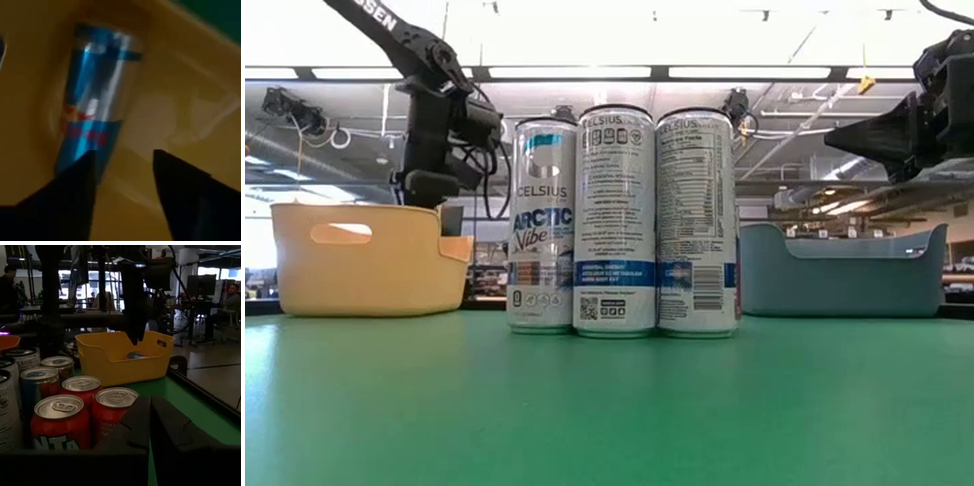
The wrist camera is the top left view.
The blue can located at (90, 109) to pixel (128, 69), how far? Tell me briefly. As the crow flies, the blue can located at (90, 109) to pixel (128, 69) is 41mm.
Find the distance between the blue can located at (90, 109) and the camera. Tell me briefly. The distance between the lens and the blue can located at (90, 109) is 165mm.
Distance of pixel (100, 96) from the lens? Tell me briefly. From where the picture was taken, pixel (100, 96) is about 161mm away.
What distance separates pixel (128, 69) from the camera? Tell me briefly. The depth of pixel (128, 69) is 157mm.
Looking at this photo, would you say pixel (217, 94) is nearer to the camera than pixel (131, 179)? True or false? True
